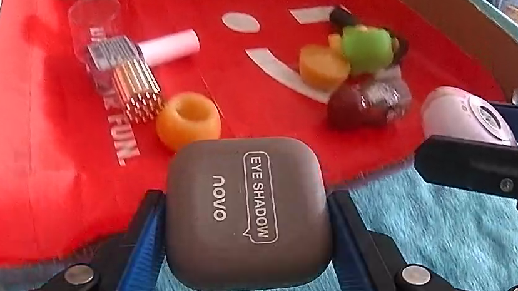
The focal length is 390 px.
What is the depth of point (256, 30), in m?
0.319
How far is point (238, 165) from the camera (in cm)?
11.5
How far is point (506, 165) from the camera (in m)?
0.108
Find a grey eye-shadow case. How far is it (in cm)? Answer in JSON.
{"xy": [246, 212], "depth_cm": 10.5}
